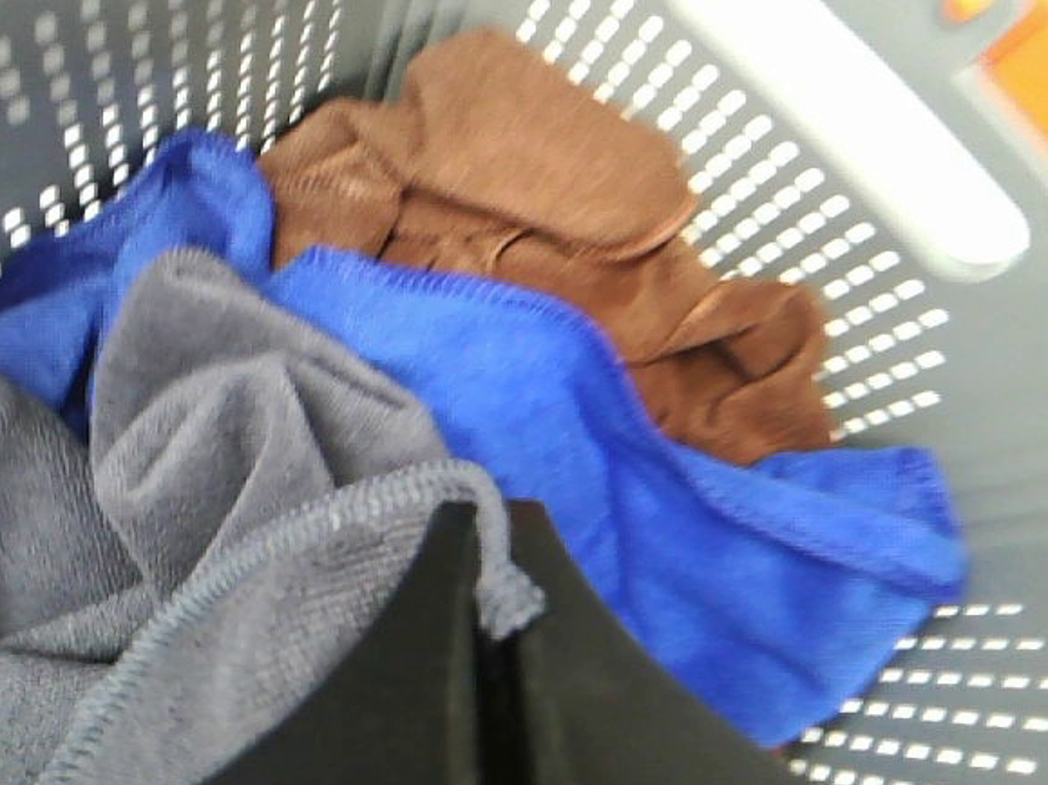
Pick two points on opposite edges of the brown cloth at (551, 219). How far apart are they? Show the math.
Actual size: about 17.3 cm
Opposite edges: (311, 115), (822, 337)
Size in the image = sqrt((822 - 311)^2 + (337 - 115)^2) = 557 px
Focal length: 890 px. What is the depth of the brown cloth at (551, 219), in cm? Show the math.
Depth = focal length * actual size / size in the image = 890 * 17.3 / 557 = 27.6 cm
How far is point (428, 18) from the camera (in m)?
0.284
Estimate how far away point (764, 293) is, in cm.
27.1
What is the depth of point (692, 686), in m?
0.254
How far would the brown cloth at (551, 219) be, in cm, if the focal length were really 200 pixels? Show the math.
Depth = focal length * actual size / size in the image = 200 * 17.3 / 557 = 6.2 cm
